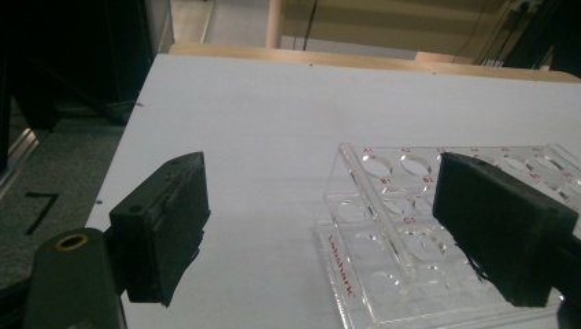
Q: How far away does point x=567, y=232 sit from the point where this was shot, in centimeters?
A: 6.6 centimeters
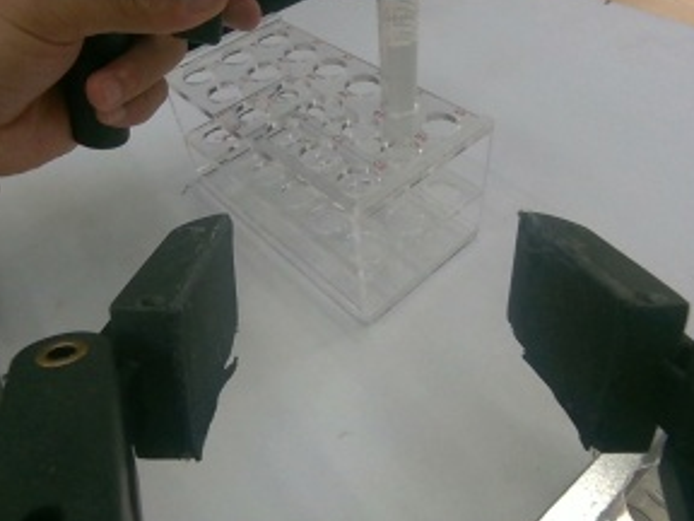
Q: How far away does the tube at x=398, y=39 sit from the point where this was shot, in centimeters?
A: 21.0 centimeters
